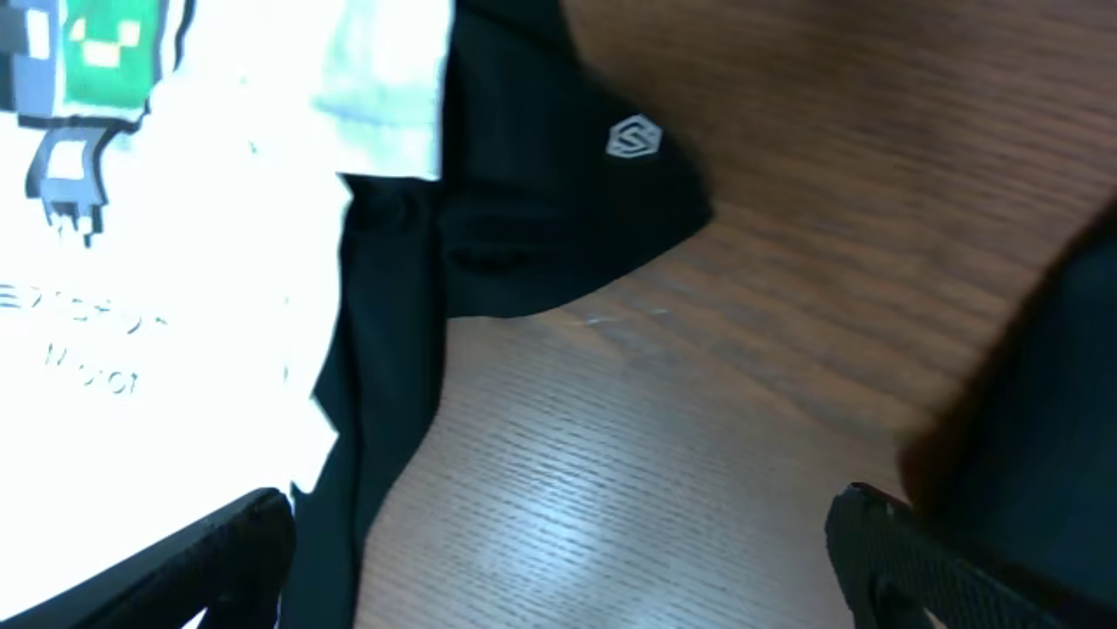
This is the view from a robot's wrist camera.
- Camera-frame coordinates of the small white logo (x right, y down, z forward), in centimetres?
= 2.6, -6.7, 20.8
